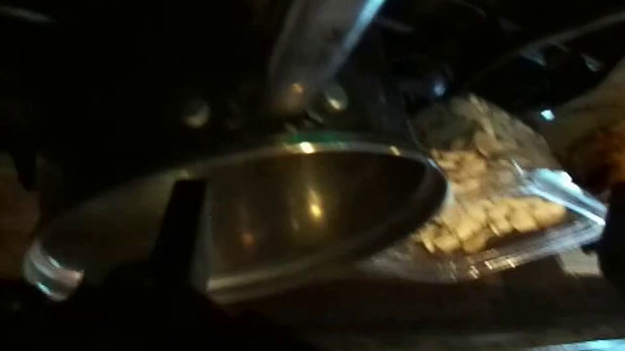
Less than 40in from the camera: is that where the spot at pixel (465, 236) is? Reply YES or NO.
YES
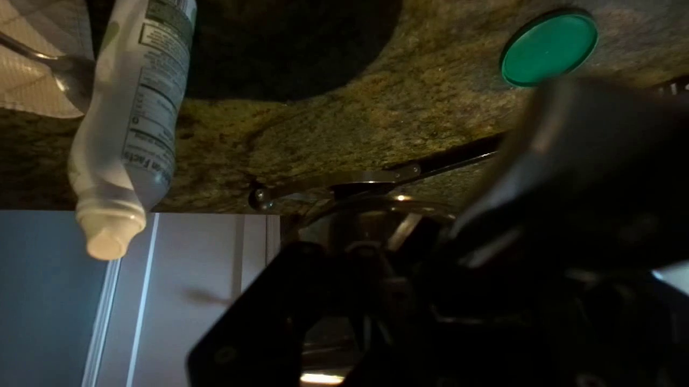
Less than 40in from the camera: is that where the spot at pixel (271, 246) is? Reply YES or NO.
NO
